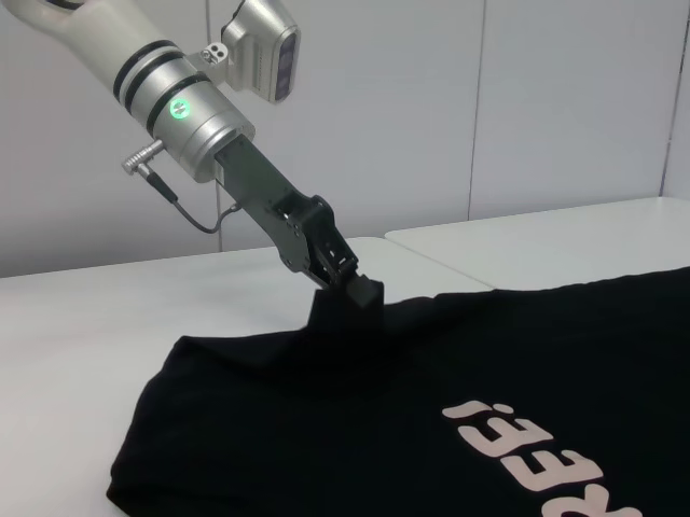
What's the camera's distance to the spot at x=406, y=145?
953 millimetres
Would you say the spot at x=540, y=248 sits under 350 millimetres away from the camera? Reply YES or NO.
NO
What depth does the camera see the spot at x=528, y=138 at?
1044 millimetres
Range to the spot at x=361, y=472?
370 millimetres
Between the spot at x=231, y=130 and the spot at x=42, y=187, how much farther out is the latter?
256 millimetres
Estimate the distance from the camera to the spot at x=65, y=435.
411 millimetres
